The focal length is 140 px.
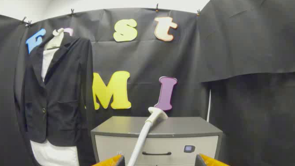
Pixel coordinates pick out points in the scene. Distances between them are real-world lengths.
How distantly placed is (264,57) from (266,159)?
47.2 cm

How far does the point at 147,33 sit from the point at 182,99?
25.78 inches

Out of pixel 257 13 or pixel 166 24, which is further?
pixel 166 24

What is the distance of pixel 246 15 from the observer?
0.46 meters

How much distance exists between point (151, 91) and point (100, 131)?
59.9cm

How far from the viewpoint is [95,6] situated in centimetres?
109.4

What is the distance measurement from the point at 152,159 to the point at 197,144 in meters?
0.19

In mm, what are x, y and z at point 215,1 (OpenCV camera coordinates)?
(426, -669, 721)

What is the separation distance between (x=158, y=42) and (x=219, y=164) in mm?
1068

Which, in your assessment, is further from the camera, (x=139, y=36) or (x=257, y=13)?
(x=139, y=36)

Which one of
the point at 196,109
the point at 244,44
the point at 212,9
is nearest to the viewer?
the point at 244,44

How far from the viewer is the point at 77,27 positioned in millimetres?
1122

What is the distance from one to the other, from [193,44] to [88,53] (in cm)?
77.4

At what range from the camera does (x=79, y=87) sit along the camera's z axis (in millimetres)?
608

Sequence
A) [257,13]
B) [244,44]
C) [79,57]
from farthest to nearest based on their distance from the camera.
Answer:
[79,57]
[244,44]
[257,13]

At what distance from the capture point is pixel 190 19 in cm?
107.1

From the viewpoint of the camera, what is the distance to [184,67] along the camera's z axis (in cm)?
105.4

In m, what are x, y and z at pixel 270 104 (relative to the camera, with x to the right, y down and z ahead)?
(0.480, 0.078, 0.390)

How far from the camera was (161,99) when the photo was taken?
1036 mm

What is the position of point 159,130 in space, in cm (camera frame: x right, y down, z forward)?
(4.3, 20.9, 52.3)

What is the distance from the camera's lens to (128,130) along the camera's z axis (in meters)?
0.52

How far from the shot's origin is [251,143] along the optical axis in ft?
1.51
